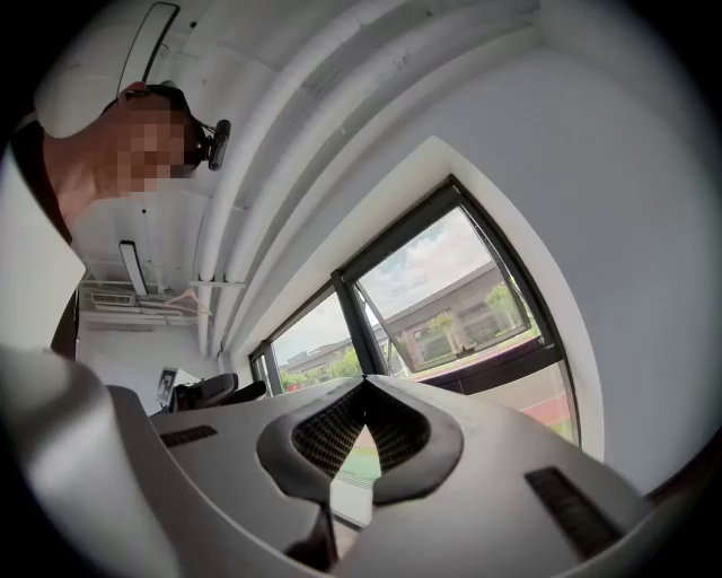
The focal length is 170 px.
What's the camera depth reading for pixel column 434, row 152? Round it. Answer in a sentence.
I'd say 0.5m.

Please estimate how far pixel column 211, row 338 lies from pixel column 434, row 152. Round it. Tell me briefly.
Estimated: 3.0m.

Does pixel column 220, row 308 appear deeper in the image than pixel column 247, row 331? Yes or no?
No

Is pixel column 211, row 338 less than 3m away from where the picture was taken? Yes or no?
Yes

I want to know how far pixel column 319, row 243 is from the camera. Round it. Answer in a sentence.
That's 0.8m.

